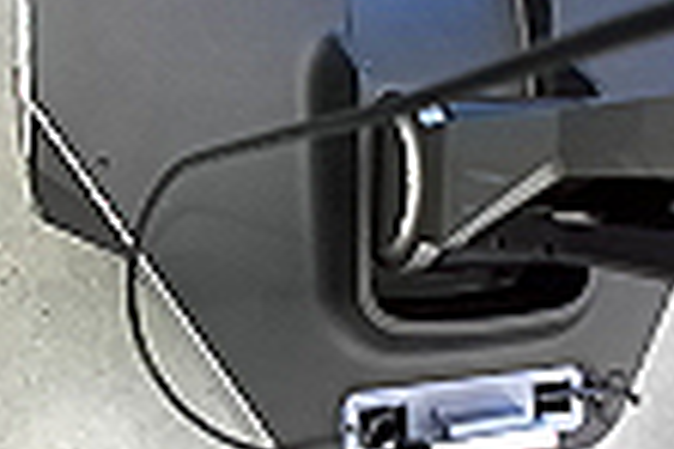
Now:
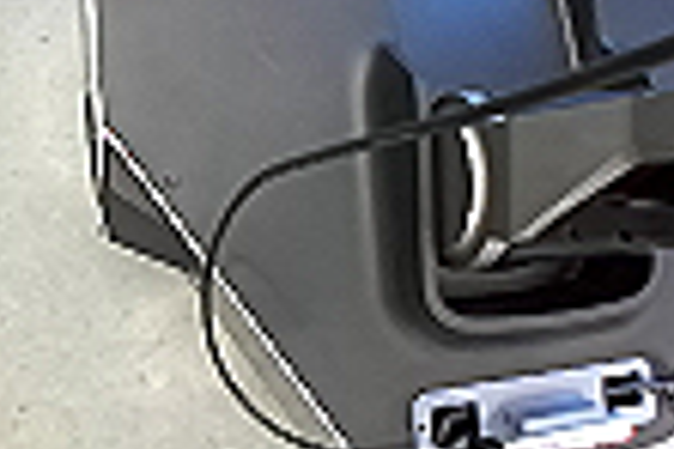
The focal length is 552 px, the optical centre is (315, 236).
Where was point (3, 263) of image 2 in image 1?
out of view
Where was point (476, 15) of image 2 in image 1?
out of view
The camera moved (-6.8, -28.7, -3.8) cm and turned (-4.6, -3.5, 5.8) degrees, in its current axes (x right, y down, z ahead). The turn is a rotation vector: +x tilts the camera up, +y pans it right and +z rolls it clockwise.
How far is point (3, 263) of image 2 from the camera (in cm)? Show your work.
Same point in image 1: out of view, so can't triangulate
Estimated depth ≈ 66.3 cm
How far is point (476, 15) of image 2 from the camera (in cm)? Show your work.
Same point in image 1: out of view, so can't triangulate
Estimated depth ≈ 49.1 cm
